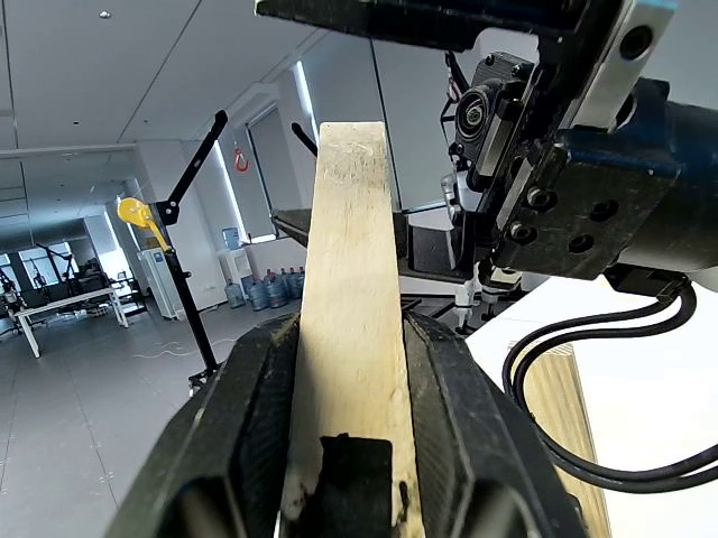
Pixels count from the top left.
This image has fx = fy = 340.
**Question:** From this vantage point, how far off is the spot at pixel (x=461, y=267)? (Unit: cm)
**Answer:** 15.5 cm

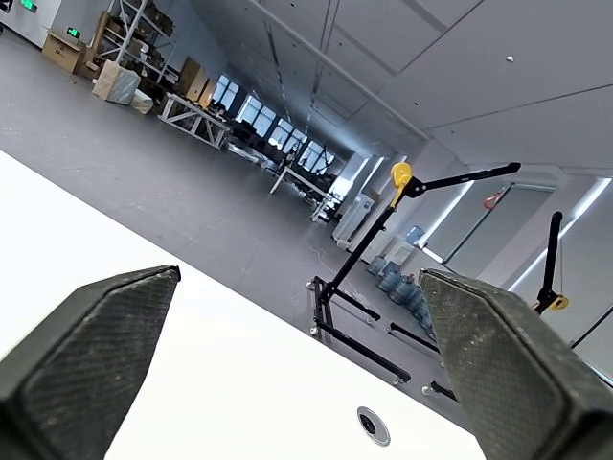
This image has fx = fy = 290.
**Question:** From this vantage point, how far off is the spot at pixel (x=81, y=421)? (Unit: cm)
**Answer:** 5.5 cm

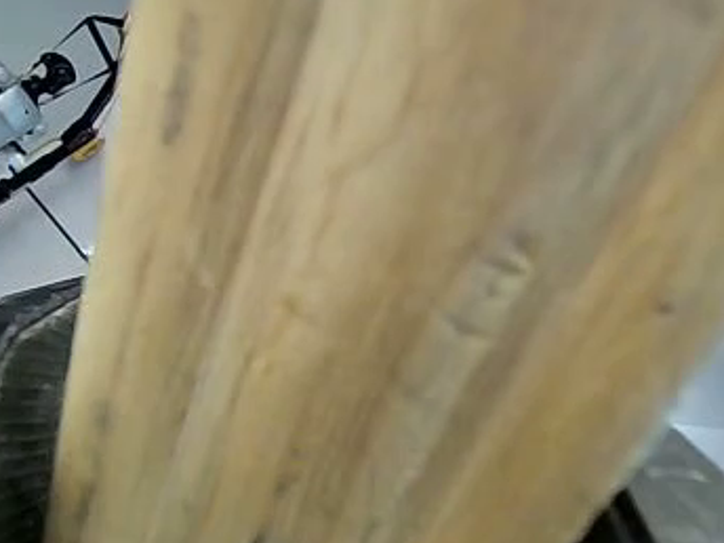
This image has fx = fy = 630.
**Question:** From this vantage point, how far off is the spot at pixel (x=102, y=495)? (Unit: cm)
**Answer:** 5.9 cm

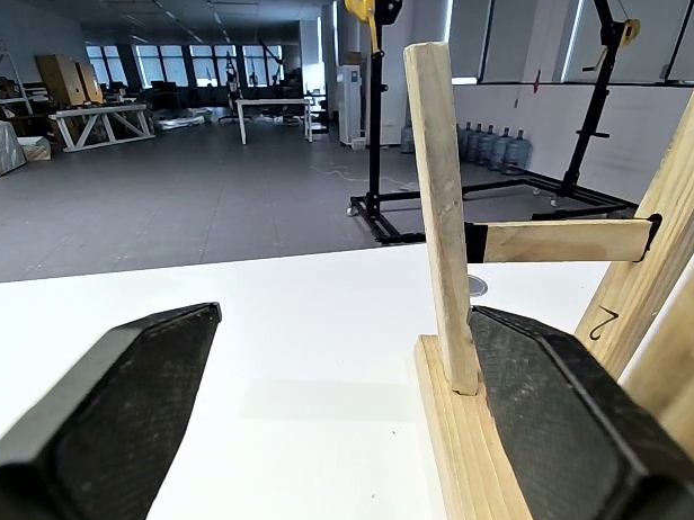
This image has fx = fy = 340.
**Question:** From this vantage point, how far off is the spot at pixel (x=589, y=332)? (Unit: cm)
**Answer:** 18.3 cm

